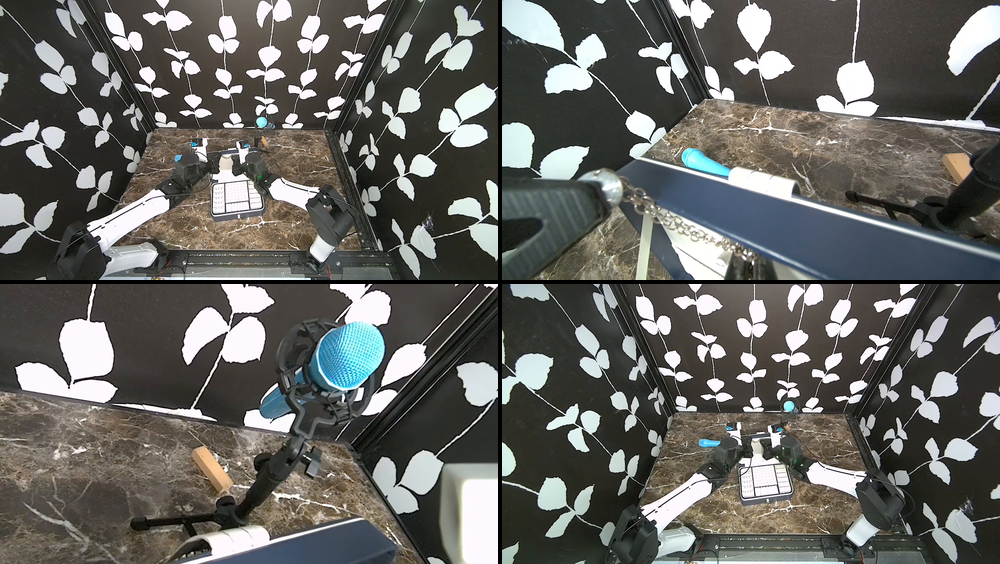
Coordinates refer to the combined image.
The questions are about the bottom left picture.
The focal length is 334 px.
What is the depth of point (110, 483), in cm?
42.1
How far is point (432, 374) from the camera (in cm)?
70.5
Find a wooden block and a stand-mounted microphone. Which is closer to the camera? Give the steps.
Wooden block: pixel (213, 476), depth ≈ 49.5 cm
Stand-mounted microphone: pixel (347, 355), depth ≈ 25.4 cm
Depths: 25.4 < 49.5
Answer: stand-mounted microphone
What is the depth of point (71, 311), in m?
0.43
